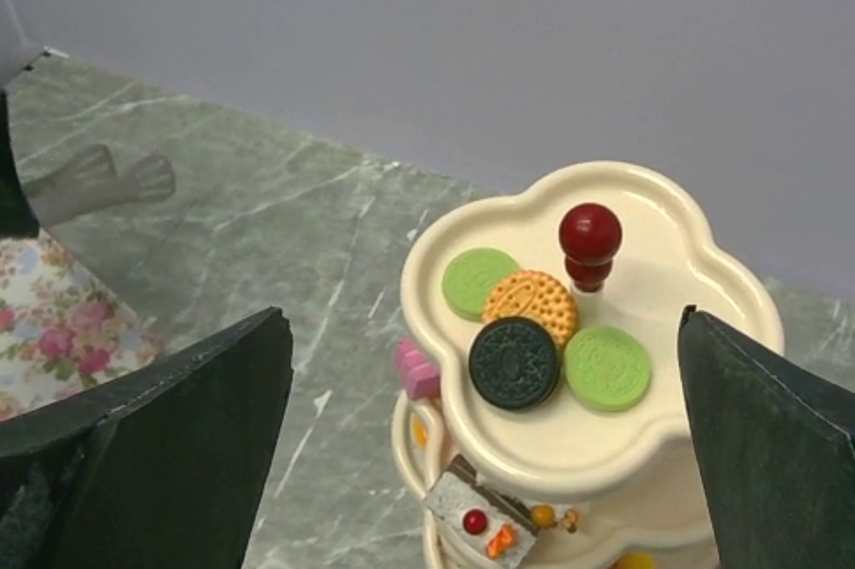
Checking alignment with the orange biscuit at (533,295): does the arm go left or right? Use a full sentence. To reach the orange biscuit at (533,295), the hand has to go right.
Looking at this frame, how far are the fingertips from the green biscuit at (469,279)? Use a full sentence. The straight-line distance between the gripper tips and the green biscuit at (469,279) is 23.8 centimetres.
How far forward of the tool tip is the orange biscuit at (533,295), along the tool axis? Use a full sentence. In the pointing direction, the distance still to close between the jaws and the orange biscuit at (533,295) is 12.5 centimetres.
